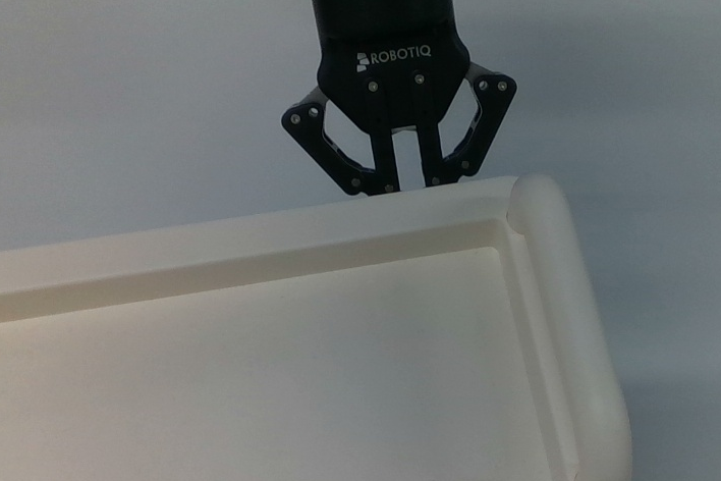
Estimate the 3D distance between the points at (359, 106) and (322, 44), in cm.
3.8
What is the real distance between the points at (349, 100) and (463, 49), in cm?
6.8
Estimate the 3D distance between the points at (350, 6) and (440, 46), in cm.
5.6
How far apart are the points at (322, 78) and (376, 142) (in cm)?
4.4
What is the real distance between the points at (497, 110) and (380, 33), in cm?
7.9
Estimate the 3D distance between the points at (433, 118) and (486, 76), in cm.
3.9
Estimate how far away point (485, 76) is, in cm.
50.0
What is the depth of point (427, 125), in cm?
49.3
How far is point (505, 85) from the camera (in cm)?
49.3
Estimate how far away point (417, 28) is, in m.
0.464
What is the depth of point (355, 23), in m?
0.458
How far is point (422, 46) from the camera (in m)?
0.486
